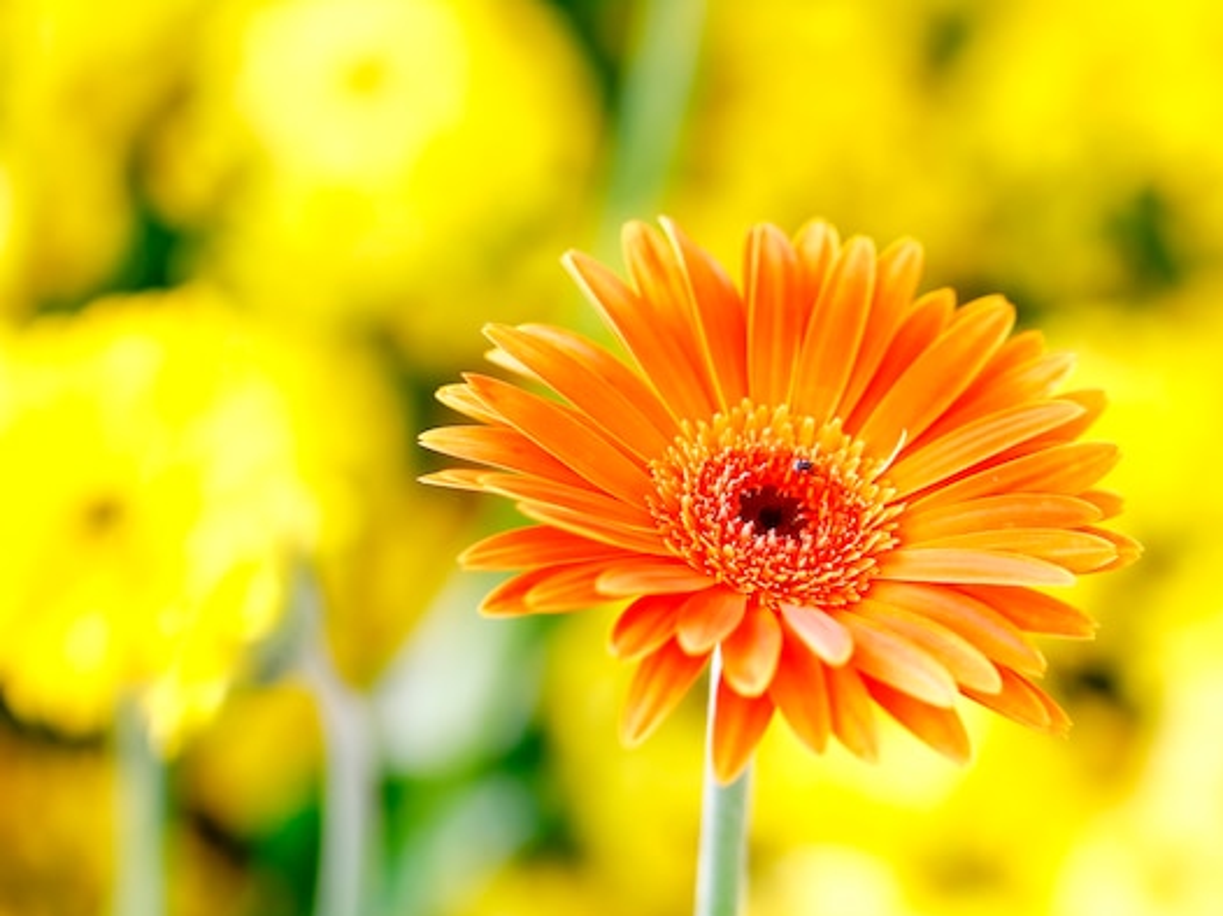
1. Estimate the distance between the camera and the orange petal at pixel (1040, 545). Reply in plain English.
Its depth is about 374 mm.
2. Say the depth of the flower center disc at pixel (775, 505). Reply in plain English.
Close to 413 mm.
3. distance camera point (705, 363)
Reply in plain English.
401 mm.
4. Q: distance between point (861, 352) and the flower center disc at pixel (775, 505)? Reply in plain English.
26 mm or so.
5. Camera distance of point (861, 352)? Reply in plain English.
The camera is 410 mm from point (861, 352).
